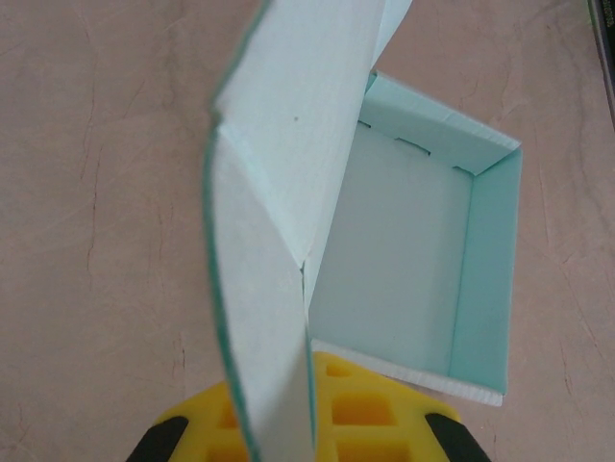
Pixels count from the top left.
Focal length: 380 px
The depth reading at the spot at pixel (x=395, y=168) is 243 millimetres.
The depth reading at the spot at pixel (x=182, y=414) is 64 millimetres.
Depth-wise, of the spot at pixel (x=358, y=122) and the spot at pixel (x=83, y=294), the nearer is the spot at pixel (x=83, y=294).
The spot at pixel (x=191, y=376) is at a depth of 177 millimetres.
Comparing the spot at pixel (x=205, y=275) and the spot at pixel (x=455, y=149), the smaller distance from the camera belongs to the spot at pixel (x=205, y=275).
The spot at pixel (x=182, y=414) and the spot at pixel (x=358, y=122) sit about 214 millimetres from each other.
